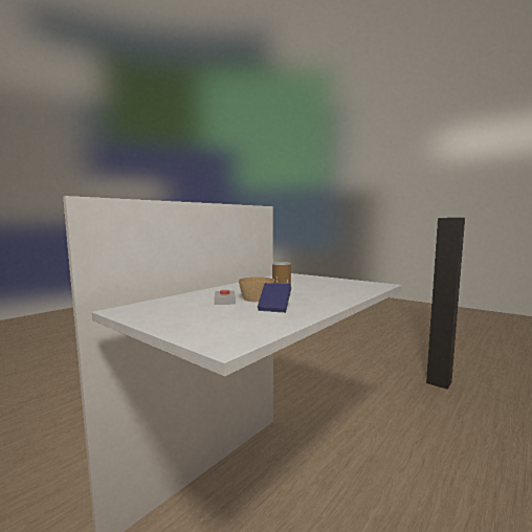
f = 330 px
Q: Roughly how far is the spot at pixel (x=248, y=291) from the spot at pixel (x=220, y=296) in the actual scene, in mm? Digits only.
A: 96
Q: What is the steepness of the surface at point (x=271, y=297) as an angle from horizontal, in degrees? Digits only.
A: 35
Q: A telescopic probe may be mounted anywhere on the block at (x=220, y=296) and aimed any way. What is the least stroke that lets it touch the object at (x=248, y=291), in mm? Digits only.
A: 21
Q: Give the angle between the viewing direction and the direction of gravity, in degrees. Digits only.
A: 83
